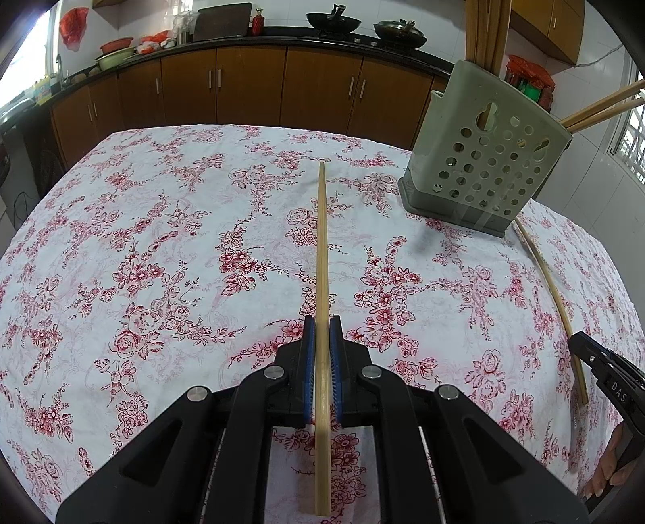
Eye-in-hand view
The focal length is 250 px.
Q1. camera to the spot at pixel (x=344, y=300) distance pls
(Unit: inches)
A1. 5.7 in

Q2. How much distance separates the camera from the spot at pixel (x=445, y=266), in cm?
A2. 17.7 cm

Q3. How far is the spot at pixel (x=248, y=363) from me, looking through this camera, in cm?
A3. 11.3 cm

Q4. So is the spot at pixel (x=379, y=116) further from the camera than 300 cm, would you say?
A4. no

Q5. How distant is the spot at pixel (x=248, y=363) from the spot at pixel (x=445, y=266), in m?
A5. 0.155 m

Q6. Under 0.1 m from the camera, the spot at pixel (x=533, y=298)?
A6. no

